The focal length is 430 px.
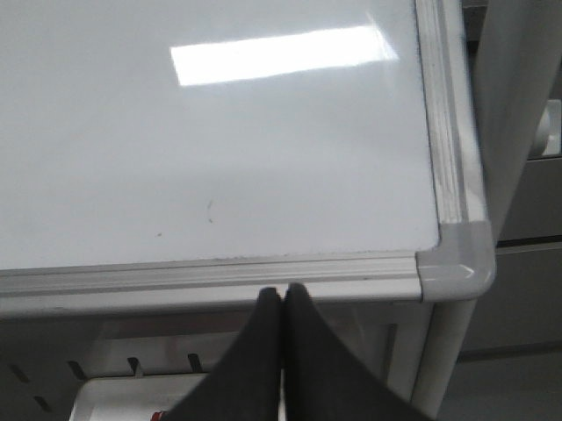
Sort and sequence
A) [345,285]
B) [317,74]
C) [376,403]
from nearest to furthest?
[376,403]
[345,285]
[317,74]

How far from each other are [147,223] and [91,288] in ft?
0.114

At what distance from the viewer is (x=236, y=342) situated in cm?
8.4

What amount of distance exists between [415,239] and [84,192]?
0.144 meters

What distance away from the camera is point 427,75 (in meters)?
0.192

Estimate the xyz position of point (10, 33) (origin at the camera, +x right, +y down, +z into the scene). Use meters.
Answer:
(-0.129, -0.079, 0.203)

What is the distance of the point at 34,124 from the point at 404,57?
0.557ft

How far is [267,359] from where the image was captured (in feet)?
0.257

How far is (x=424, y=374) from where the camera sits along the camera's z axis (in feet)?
0.921

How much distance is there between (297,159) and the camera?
189mm

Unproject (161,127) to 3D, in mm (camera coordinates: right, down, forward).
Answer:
(-55, -33, 194)

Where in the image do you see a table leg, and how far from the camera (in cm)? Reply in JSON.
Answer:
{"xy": [448, 351], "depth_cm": 25.1}

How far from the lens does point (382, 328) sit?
0.755 feet

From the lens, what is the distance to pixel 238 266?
180 mm

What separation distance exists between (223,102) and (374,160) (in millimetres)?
73

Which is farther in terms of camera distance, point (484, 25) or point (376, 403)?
point (484, 25)

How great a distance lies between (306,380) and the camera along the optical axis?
0.071 m

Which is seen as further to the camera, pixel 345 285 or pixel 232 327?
pixel 232 327
